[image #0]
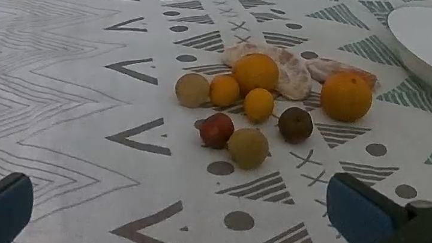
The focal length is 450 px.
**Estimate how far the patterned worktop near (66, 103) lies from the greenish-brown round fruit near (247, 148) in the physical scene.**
Approximately 14.5 centimeters.

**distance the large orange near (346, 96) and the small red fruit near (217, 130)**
Somewhere around 11.4 centimeters.

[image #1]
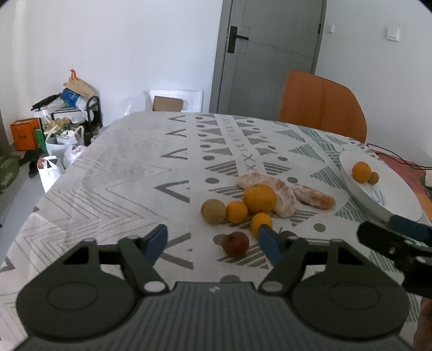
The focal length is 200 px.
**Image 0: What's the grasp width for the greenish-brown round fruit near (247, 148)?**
The greenish-brown round fruit near (247, 148): about 2.8 centimeters.

